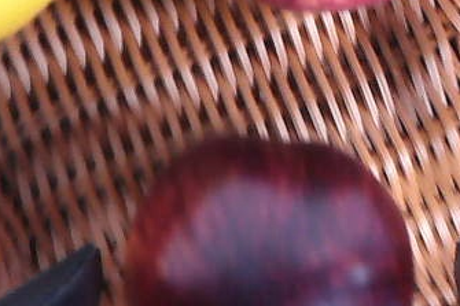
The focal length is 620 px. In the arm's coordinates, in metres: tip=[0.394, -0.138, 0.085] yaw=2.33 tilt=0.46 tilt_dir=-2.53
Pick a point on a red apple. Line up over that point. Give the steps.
Red apple: at (268, 266)
Where the gripper would land: (285, 258)
Offset right in the picture ≈ -0.004 m
Offset up in the picture ≈ 0.000 m
Picture right, in the arm's axes = (cos(yaw), sin(yaw)) = (cos(2.33), sin(2.33)) = (-0.688, 0.725)
Picture up, in the arm's axes = (-sin(yaw), cos(yaw)) = (-0.725, -0.688)
Move = offset right · picture right + offset up · picture up = -0.004 · (-0.688, 0.725) + 0.000 · (-0.725, -0.688) = (0.003, -0.003) m
Goal = tip + move = (0.394, -0.138) + (0.003, -0.003) = (0.397, -0.141) m
Length of the move = √(0.003² + (-0.003)²) = 0.004 m
Lined up before moving (within 0.02 m)? 0.004 < 0.02, so yes
